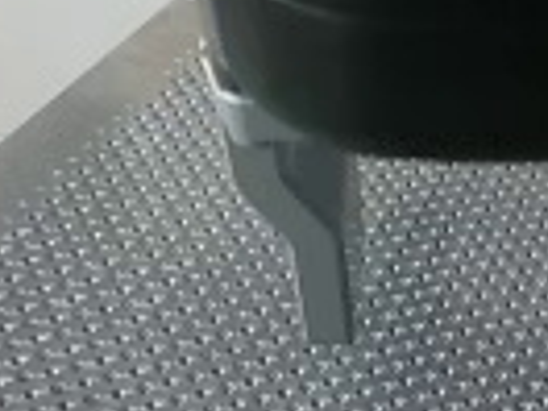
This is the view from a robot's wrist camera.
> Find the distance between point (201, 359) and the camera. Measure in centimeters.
73.1 cm
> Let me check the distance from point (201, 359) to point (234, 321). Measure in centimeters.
3.9 cm
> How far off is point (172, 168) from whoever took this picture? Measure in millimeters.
887 mm
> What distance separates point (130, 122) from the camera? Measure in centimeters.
92.8 cm
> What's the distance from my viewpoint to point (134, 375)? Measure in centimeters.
71.7 cm
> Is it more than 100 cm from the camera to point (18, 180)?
No
